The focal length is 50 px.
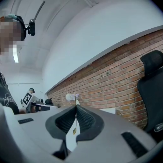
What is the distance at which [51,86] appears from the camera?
142.4cm

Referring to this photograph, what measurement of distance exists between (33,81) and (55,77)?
227.8 centimetres

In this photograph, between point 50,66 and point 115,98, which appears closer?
point 115,98

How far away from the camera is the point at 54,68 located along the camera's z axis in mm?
1262

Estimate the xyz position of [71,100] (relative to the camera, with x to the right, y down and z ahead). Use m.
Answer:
(-0.183, 0.339, 0.825)

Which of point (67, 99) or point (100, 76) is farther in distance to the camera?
point (67, 99)

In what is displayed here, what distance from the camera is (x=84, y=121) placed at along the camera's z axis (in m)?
0.070

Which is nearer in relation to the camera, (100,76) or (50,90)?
(100,76)

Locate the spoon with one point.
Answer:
(74,131)

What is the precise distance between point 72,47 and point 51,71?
3.435 feet

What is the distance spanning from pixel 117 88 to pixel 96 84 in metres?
0.282

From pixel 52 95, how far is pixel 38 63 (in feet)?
6.968

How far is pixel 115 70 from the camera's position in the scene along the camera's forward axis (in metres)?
0.541

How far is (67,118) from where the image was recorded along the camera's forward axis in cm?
6.6

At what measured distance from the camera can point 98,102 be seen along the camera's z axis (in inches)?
26.18

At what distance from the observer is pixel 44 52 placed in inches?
65.93

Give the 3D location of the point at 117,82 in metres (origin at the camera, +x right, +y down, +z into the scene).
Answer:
(0.440, 0.010, 0.529)

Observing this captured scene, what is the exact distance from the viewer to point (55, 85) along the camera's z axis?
129.6 cm
